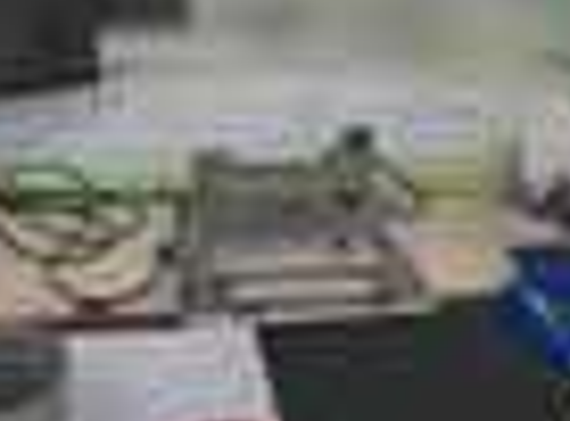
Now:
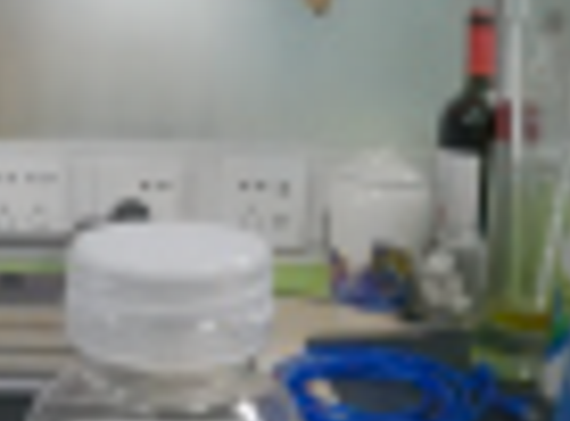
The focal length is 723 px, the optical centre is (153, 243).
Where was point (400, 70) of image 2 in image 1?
[562, 14]
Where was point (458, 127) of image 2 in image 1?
out of view
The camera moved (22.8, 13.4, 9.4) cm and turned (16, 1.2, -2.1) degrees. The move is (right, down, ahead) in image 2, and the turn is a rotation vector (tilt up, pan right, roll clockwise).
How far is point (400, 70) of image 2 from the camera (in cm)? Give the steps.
Same point in image 1: (562, 14)
Lens distortion: too large to triangulate
Depth ≈ 69.6 cm
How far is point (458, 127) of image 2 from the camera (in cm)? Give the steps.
Same point in image 1: out of view, so can't triangulate
Depth ≈ 63.1 cm
